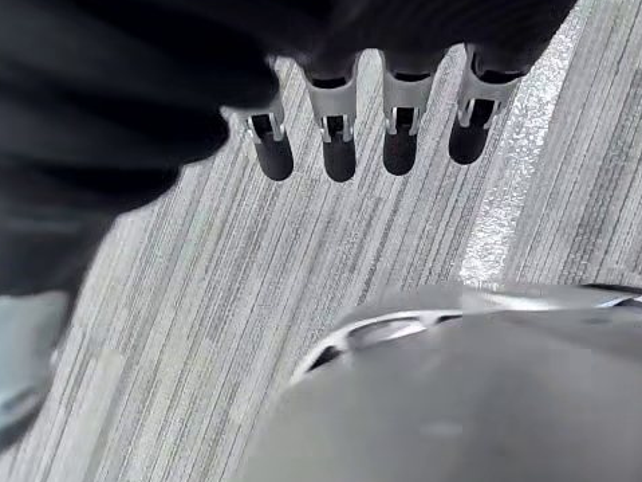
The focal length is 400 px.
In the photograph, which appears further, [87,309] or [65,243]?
[87,309]

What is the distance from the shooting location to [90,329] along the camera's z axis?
29.23 inches

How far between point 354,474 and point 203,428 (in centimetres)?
53.9

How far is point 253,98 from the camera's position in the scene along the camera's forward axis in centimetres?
7.6

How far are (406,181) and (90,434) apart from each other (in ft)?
2.208

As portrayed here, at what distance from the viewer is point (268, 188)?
2.120 feet

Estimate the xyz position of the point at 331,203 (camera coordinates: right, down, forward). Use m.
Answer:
(0.017, -0.057, 0.609)

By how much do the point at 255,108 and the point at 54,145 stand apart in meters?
0.034

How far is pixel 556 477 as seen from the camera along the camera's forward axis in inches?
5.08

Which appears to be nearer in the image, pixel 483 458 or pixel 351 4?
pixel 351 4

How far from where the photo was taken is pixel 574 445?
140mm

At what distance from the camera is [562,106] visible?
1.664ft

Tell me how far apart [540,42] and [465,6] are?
0.049m

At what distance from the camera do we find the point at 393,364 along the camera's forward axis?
16.6 centimetres

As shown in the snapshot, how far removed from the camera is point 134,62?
61 mm

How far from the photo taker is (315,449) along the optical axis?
0.159m

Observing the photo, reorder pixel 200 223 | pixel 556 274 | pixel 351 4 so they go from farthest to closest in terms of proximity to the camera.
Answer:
pixel 200 223, pixel 556 274, pixel 351 4

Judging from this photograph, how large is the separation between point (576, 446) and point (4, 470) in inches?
39.34

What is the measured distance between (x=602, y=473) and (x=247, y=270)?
55.0 cm

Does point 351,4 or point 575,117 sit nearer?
point 351,4

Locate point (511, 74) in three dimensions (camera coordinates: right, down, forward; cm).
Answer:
(6.3, -5.5, 13.3)

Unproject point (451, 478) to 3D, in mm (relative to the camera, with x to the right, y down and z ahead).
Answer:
(43, 79, 136)

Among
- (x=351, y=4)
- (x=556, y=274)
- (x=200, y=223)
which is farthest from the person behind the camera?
(x=200, y=223)
